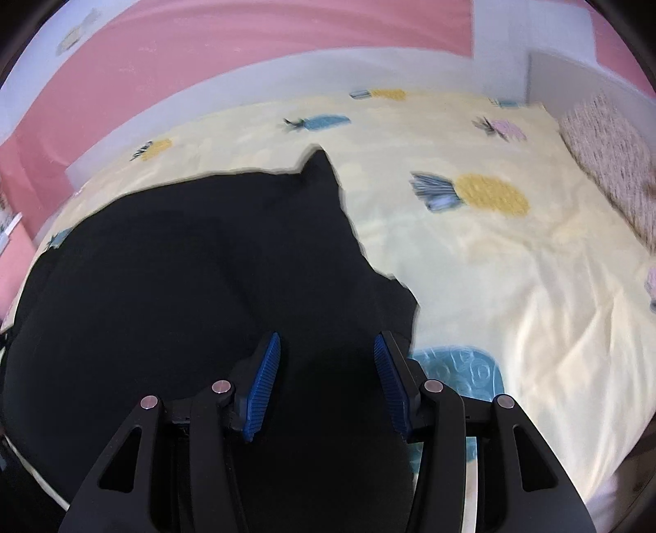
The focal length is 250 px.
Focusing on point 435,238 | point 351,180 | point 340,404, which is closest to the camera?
point 340,404

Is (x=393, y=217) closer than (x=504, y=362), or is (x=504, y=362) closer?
(x=504, y=362)

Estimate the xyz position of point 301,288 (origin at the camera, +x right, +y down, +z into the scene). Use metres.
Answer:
(-0.014, 0.008, 0.148)

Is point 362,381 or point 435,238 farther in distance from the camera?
point 435,238

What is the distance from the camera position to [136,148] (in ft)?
2.119

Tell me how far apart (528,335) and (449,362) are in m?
0.081

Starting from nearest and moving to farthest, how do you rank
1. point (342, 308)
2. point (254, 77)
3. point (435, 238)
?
point (342, 308), point (435, 238), point (254, 77)

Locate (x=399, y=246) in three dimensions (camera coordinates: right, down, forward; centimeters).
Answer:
(7.2, -2.8, 24.2)

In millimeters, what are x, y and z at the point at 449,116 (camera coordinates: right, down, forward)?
(320, -412, 504)

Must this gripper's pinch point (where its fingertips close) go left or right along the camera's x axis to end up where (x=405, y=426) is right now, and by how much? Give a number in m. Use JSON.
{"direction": "right", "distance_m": 0.023}

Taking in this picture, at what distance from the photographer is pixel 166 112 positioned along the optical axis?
602mm

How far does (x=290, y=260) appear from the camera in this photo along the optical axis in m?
0.158

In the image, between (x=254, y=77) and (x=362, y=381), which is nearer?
(x=362, y=381)

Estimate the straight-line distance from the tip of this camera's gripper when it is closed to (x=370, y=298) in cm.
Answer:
3.7

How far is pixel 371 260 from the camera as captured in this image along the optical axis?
9.30 inches

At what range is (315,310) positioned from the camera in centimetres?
14.0

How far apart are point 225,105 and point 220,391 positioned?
874mm

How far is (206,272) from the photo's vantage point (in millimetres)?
158

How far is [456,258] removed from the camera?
0.727 ft

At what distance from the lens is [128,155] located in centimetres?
63.4

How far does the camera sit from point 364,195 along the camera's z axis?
0.307m

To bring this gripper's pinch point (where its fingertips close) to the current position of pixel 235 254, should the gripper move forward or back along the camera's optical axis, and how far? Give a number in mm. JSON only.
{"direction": "forward", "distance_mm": 35}

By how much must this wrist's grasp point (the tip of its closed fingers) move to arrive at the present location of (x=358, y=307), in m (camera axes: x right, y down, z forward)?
(0.017, -0.018, 0.011)

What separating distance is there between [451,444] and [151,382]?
0.519 feet

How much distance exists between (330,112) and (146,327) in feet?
2.070

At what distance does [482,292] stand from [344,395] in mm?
160

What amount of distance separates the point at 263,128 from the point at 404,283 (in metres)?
0.547
